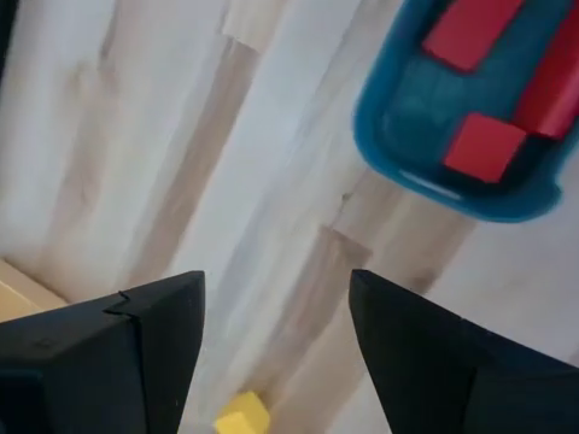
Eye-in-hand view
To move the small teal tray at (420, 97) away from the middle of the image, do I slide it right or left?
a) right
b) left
a)
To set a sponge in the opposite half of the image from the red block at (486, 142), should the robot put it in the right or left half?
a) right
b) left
b)
